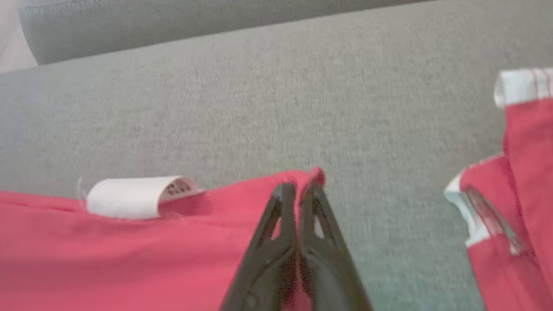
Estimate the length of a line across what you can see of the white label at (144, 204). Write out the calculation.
Actual size ≈ 2.0 cm
Opposite edges: (143, 177), (145, 219)
Size in the image = √((145 - 143)² + (219 - 177)²) = 42 px
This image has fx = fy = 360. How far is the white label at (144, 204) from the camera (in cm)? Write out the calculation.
Depth = focal length · actual size / size in the image = 360 · 2.0 / 42 = 17.1 cm
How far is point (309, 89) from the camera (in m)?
0.22
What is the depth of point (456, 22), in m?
0.24
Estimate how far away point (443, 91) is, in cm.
20.0
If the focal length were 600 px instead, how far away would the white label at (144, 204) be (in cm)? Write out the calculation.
Depth = focal length · actual size / size in the image = 600 · 2.0 / 42 = 28.6 cm
